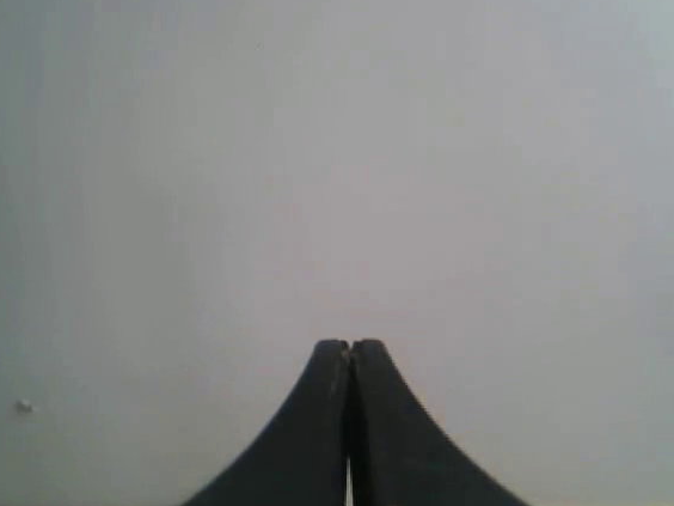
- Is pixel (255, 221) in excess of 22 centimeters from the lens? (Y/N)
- Y
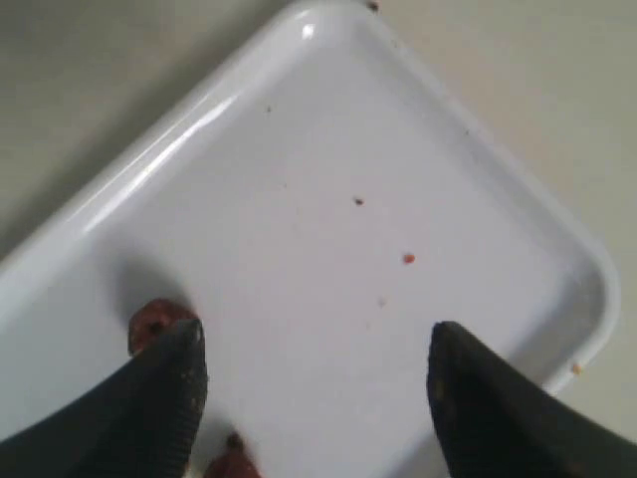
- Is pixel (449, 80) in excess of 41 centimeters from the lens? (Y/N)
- N
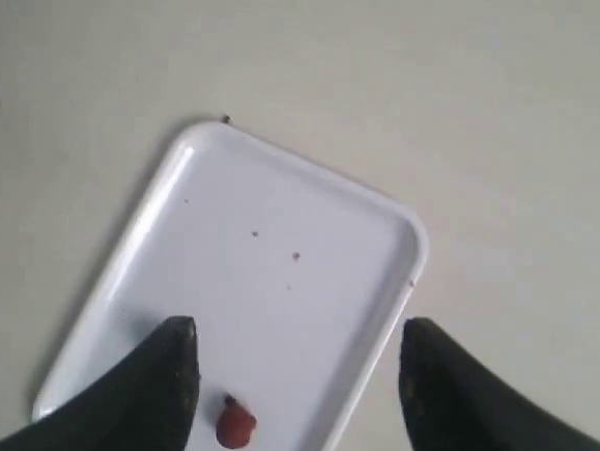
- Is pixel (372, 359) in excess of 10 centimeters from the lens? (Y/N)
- Y
